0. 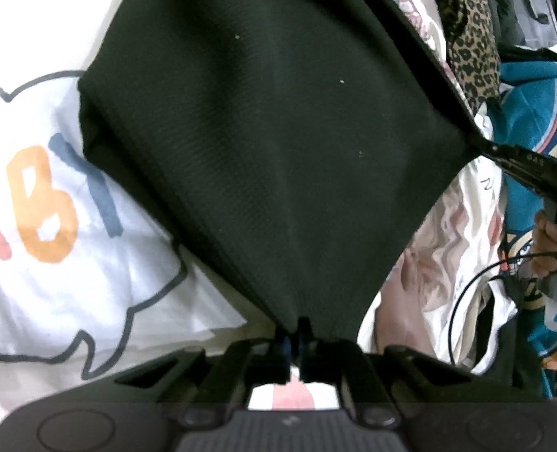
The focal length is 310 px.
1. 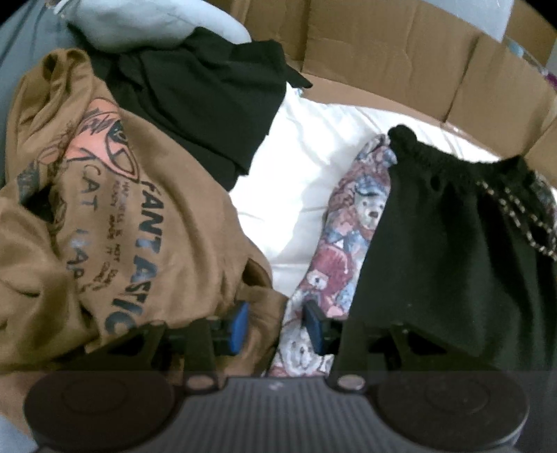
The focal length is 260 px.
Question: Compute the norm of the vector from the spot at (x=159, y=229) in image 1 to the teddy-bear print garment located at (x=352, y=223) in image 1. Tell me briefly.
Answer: roughly 13.3 centimeters

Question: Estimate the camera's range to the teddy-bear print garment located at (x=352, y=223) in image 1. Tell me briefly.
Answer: Close to 18.6 centimeters.

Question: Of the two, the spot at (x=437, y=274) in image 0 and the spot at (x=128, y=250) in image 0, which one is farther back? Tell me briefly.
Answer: The spot at (x=437, y=274) in image 0 is the farther one.

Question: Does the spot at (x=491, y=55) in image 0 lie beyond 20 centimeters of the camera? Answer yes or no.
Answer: yes

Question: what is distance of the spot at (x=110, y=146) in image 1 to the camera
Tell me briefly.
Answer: About 13.3 centimeters from the camera.

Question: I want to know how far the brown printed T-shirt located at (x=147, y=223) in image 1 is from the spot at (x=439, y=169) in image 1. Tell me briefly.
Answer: roughly 27.8 centimeters

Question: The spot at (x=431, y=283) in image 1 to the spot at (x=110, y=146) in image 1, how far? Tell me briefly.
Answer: ~26.0 centimeters

